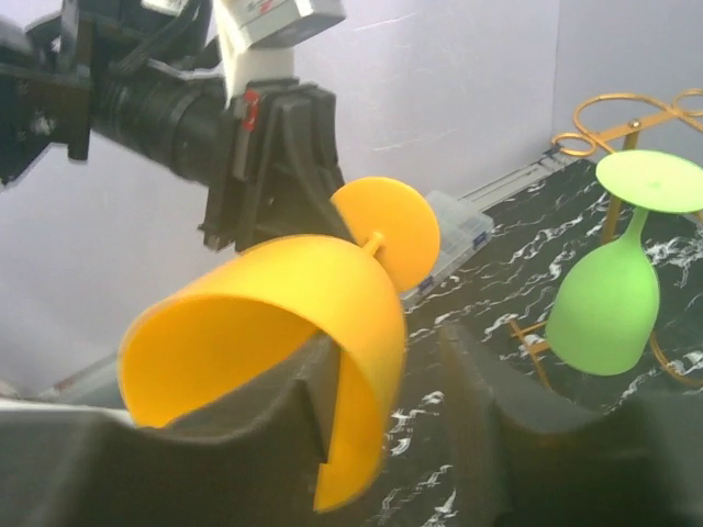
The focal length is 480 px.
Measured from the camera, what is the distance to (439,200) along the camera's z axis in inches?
31.45

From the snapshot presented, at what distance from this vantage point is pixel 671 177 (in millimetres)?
301

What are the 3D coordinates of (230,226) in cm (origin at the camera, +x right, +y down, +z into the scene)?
(-7.0, -2.1, 28.7)

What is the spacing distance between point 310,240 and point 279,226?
0.104m

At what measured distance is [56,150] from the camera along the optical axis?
583 mm

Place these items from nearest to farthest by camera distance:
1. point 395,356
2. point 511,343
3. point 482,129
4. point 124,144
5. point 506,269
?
point 395,356
point 124,144
point 511,343
point 506,269
point 482,129

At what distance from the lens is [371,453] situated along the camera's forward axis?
146mm

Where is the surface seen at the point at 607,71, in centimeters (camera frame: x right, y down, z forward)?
(41.2, -30.9, 72.8)

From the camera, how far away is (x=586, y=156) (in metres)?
0.861

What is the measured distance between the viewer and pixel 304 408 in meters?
0.087

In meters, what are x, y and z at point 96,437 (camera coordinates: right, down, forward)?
(-0.018, 0.012, 0.035)

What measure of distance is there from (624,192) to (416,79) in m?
0.502

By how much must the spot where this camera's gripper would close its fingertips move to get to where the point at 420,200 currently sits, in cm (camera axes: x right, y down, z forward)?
(2.8, -5.7, 12.6)

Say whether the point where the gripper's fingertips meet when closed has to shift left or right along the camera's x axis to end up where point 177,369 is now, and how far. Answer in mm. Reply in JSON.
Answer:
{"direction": "left", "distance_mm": 71}

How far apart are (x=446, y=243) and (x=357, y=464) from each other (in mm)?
609

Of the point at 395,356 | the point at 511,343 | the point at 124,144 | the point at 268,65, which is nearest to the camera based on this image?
the point at 395,356

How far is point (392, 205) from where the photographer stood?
0.913 ft

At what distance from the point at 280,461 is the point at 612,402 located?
586 mm

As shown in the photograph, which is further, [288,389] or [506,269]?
[506,269]

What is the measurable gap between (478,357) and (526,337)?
568 millimetres

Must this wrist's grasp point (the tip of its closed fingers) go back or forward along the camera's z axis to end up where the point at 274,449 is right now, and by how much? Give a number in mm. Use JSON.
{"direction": "back", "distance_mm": 82}

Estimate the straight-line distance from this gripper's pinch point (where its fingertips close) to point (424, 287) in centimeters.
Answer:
56.8

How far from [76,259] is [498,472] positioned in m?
0.723

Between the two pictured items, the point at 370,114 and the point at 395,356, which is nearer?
the point at 395,356

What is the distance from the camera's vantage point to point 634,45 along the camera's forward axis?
0.664 metres

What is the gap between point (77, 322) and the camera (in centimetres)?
73.1

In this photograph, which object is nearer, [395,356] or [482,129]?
[395,356]
